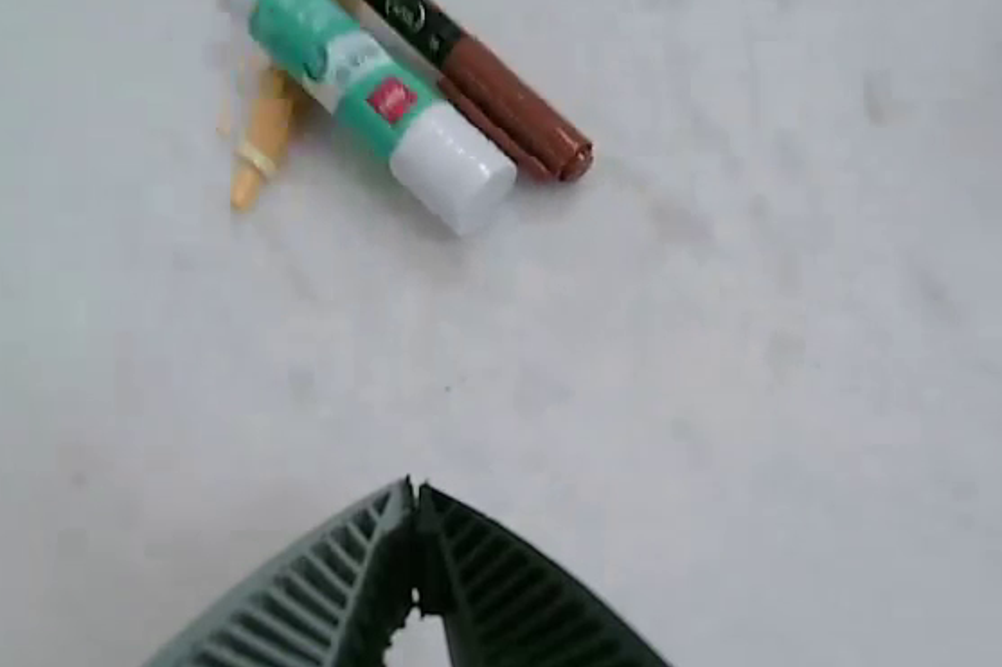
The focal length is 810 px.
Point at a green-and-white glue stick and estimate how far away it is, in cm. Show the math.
Position in the image: (443, 159)
Endpoints: (334, 114), (388, 56)
Apparent size = √((388 - 334)² + (114 - 56)²) = 79 px
Physical size ≈ 1.7 cm
Distance from the camera = focal length · physical size / apparent size = 810 · 1.7 / 79 = 17.4 cm
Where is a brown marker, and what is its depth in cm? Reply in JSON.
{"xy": [490, 96], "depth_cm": 17.9}
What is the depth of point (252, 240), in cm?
20.4
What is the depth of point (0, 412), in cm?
21.1
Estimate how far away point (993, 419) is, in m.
0.15
